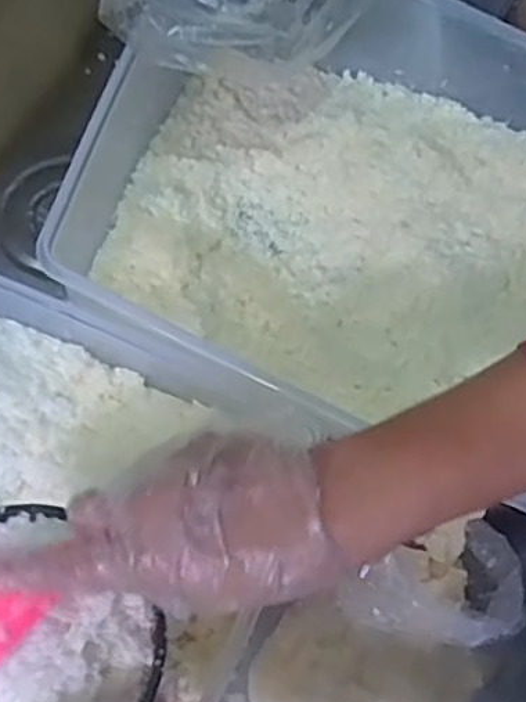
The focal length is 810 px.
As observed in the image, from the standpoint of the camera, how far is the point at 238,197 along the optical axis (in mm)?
621

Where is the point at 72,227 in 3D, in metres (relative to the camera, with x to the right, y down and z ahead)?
(-0.135, -0.087, 0.593)

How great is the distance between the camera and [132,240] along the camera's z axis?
1.948 feet

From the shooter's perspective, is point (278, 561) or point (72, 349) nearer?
point (278, 561)

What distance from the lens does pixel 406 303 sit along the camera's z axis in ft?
1.825

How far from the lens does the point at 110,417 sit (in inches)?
22.30

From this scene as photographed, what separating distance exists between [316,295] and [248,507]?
0.260 m

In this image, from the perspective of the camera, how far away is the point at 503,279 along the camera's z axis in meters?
0.573

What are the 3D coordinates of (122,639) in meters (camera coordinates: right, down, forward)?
(-0.069, 0.142, 0.393)

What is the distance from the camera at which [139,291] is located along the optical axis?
57.8 cm

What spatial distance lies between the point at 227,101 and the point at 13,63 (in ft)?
0.658

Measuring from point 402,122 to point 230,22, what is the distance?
190 mm

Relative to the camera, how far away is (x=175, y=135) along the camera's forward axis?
24.78 inches

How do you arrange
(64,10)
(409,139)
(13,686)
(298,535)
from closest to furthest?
(298,535)
(13,686)
(409,139)
(64,10)

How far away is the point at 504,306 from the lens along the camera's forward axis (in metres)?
0.560

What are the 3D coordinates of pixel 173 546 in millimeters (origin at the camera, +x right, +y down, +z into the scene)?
(-37, 81, 333)

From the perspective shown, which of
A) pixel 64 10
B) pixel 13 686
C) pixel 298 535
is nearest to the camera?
pixel 298 535

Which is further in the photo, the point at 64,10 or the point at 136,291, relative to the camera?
the point at 64,10

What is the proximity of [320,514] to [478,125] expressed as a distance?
39.8cm

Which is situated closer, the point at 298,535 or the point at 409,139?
the point at 298,535

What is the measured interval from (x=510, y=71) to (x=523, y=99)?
1.11 inches

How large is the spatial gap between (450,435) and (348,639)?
0.686 feet

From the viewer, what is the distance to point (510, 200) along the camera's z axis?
0.600m
